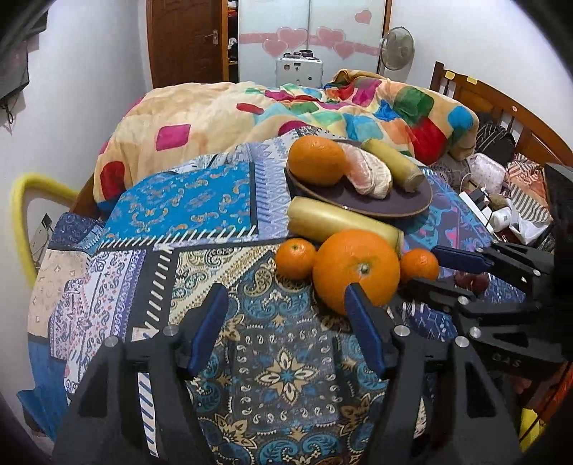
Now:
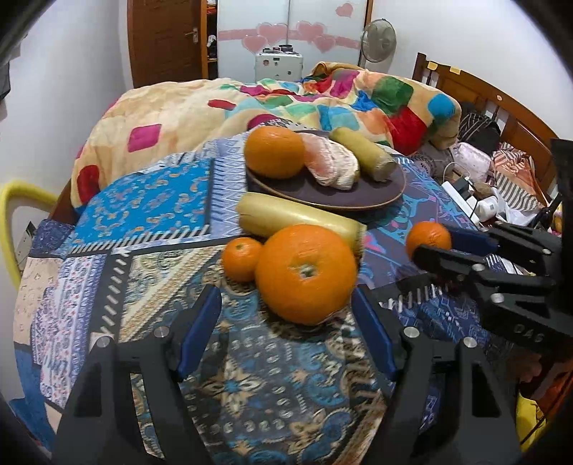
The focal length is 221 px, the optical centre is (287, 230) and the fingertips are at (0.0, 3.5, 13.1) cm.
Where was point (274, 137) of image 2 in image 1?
[319, 147]
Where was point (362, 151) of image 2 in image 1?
[394, 163]
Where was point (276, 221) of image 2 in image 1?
[326, 225]
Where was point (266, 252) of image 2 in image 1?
[325, 252]
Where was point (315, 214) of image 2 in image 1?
[360, 220]
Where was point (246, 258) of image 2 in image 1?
[301, 257]
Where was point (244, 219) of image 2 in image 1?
[296, 222]
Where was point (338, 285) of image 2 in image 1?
[388, 283]
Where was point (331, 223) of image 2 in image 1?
[376, 228]
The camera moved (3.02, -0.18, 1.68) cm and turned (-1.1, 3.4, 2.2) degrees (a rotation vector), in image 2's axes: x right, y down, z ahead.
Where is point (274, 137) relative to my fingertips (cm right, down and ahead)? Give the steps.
Match in image 1: (319, 147)
Lens distortion: too large to triangulate
Estimated depth ≈ 20.4 cm
Right of the camera ≈ -1.2 cm
Down from the camera ≈ -9.2 cm
From the fingertips = (right, down, depth) - fingertips = (-1.2, -9.2, 20.4) - (0.0, 3.5, 13.1) = (-1.2, -12.7, 7.3) cm
Between the fingers? no
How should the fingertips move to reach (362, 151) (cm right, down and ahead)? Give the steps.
Match in image 1: (394, 163)
Lens distortion: too large to triangulate
Estimated depth ≈ 24.6 cm
Right of the camera ≈ 9.2 cm
Down from the camera ≈ -9.7 cm
From the fingertips = (right, down, depth) - fingertips = (9.2, -9.7, 24.6) - (0.0, 3.5, 13.1) = (9.2, -13.2, 11.5) cm
Between the fingers? no
